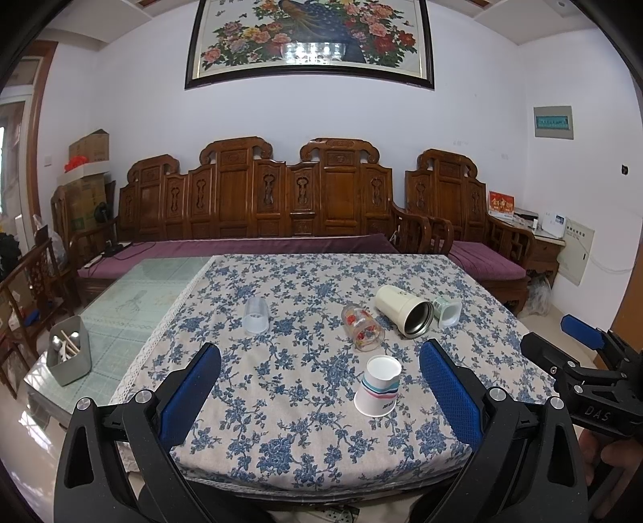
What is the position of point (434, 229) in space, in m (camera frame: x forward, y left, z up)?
(1.156, -0.581, 0.224)

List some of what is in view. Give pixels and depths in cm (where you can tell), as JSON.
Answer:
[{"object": "carved wooden sofa", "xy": [281, 209], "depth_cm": 155.7}, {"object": "frosted plastic cup", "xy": [255, 315], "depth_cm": 50.3}, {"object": "small green-and-white cup", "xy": [447, 309], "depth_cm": 53.9}, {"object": "striped paper cup", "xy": [378, 386], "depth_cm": 31.7}, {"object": "flowered glass", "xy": [361, 327]}, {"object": "table", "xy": [281, 462], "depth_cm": 26.5}]

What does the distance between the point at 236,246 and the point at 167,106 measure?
129.1 centimetres

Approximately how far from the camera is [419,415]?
1.090 ft

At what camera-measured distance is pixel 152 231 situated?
153.5 centimetres

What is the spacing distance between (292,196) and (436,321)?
124.8cm

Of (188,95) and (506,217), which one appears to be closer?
(188,95)

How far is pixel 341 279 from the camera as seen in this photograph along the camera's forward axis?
776 millimetres

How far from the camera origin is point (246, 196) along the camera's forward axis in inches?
60.24

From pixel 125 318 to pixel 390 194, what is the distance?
1592 mm

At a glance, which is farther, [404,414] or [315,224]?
[315,224]

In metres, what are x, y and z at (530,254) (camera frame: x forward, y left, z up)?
(1.122, -1.301, 0.120)

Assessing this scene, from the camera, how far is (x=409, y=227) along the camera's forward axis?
4.064ft

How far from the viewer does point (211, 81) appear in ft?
4.032

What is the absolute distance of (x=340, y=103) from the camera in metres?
1.373

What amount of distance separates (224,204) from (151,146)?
84.8cm

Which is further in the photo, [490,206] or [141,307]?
[490,206]

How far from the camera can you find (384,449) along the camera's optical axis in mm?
284
